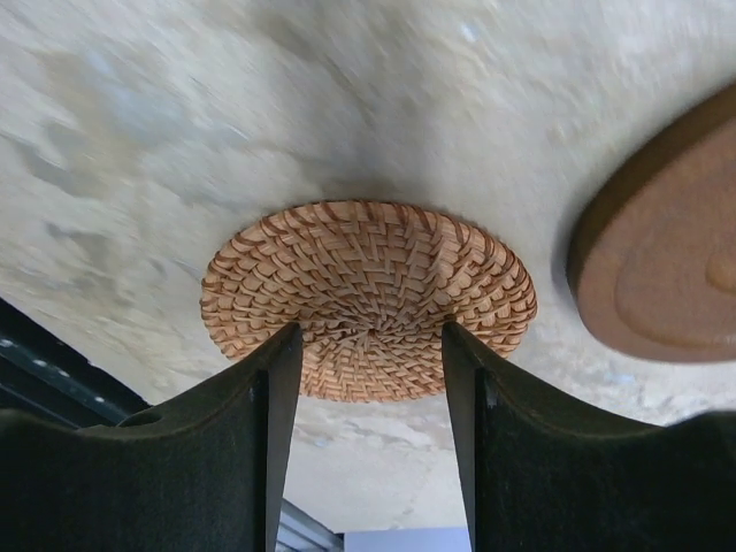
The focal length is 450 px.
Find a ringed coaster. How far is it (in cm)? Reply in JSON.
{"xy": [372, 275], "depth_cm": 12.9}
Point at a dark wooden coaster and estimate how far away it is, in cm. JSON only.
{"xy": [652, 247], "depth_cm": 11.6}
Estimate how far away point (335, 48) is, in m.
0.086
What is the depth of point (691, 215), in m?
0.108
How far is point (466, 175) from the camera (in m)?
0.109
